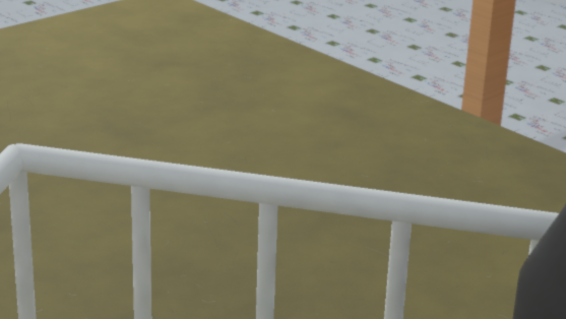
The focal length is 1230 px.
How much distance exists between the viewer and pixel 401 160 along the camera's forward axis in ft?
2.75

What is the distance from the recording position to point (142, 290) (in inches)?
17.33

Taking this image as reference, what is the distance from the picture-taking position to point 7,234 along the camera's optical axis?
2.394ft

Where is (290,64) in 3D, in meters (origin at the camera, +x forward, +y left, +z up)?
(0.992, -0.006, 0.077)

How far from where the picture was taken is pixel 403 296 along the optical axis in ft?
1.38

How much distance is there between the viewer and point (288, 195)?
16.10 inches

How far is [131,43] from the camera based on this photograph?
102.3 centimetres

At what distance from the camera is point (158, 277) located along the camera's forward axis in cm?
69.1

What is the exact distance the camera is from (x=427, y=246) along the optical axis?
734 millimetres

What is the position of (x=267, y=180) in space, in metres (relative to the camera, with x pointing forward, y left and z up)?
(0.412, 0.005, -0.007)

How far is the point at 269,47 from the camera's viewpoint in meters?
1.03

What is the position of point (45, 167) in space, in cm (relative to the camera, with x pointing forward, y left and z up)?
(42.5, 8.2, -0.3)
